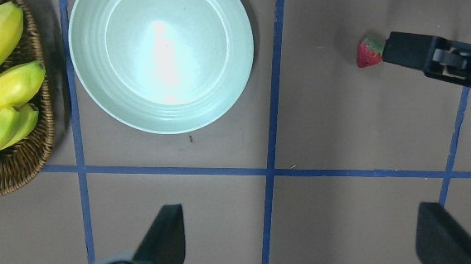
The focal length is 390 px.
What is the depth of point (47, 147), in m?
0.433
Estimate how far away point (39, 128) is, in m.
0.437
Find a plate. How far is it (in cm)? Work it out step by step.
Pixel: (161, 32)
Opposite edges: (69, 42), (252, 42)
Span in pixels = 252 - 69 = 183 px
Real span: about 19.5 cm
Distance from the camera = focal length * real span / span in pixels = 390 * 19.5 / 183 = 41.6 cm
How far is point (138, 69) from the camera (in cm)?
44.2
